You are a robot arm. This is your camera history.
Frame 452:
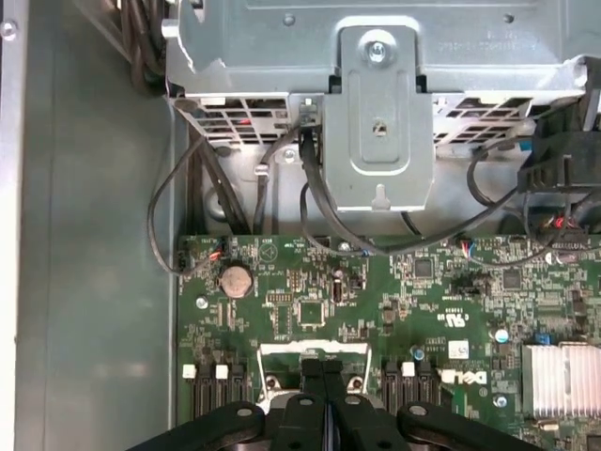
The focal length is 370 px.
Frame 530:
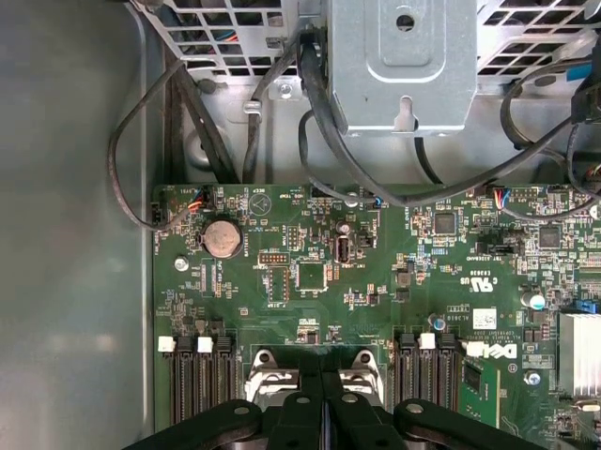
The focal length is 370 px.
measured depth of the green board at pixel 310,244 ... 20.7 cm
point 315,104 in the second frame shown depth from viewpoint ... 13.7 cm
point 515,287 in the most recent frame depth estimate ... 20.5 cm
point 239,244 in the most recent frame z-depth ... 20.3 cm
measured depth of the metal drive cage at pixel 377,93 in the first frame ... 16.7 cm
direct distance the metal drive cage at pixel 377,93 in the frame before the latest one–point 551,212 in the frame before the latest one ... 15.9 cm
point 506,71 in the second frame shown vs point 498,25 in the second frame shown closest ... Point 498,25 in the second frame shown
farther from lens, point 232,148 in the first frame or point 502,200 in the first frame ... Point 232,148 in the first frame
